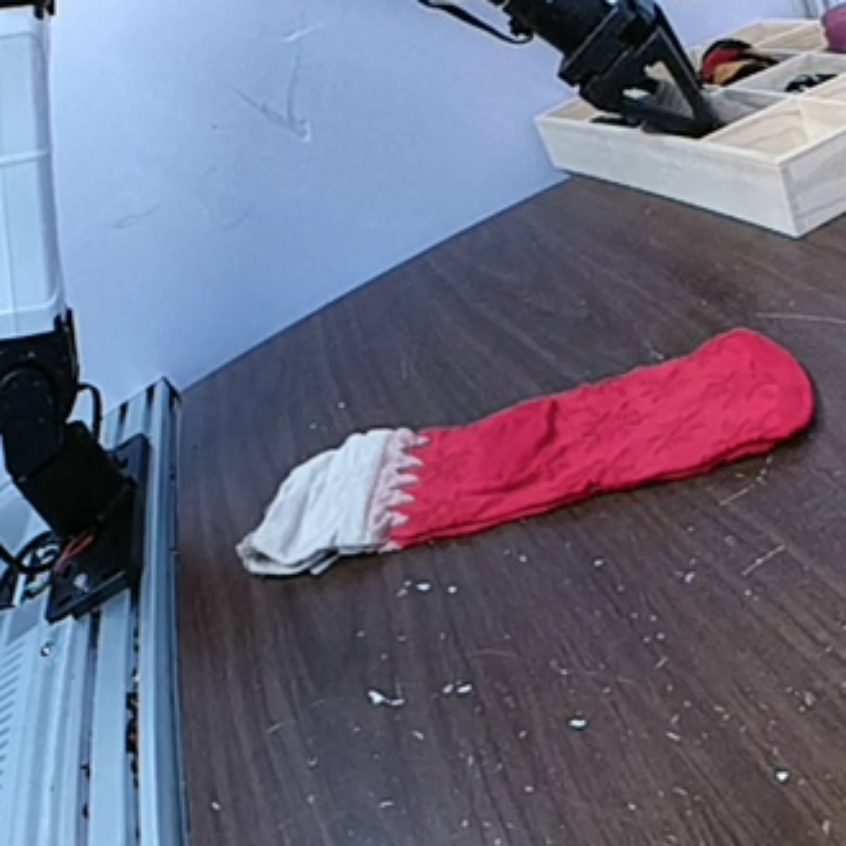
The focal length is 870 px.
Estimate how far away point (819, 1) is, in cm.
69.5
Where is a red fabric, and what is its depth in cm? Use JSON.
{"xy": [708, 408], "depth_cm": 36.0}
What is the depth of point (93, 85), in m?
0.578
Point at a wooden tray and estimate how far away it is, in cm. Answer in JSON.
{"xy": [803, 157], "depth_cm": 43.7}
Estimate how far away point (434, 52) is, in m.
0.648
